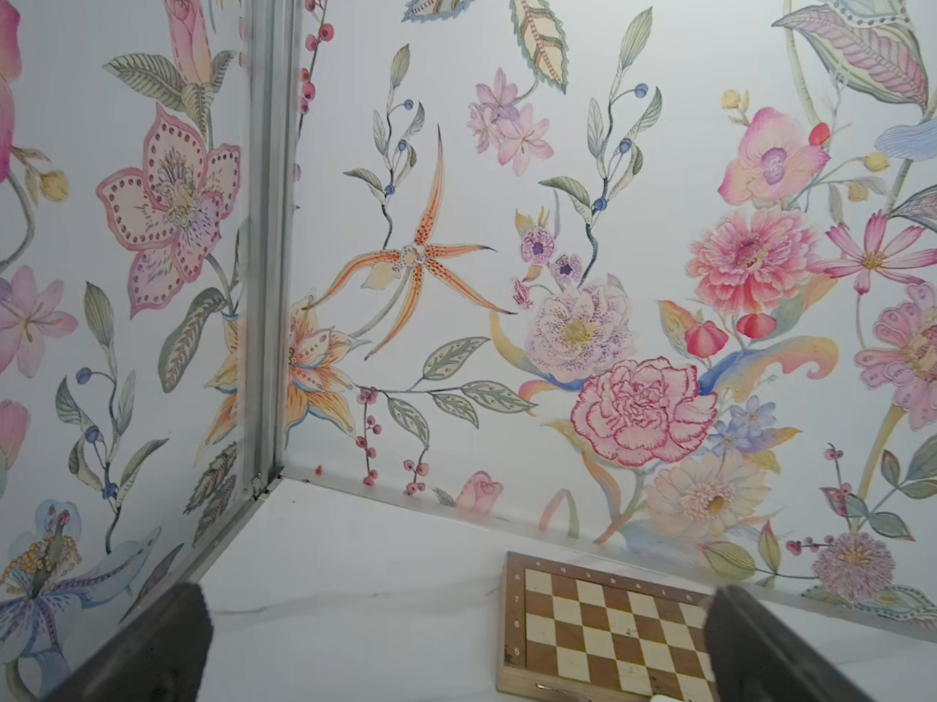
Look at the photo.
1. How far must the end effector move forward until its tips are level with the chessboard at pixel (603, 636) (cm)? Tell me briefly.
Approximately 21.1 cm.
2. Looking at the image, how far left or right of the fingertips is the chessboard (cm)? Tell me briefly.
About 11.5 cm to the right, I think.
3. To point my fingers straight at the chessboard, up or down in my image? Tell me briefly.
Nudge it down.
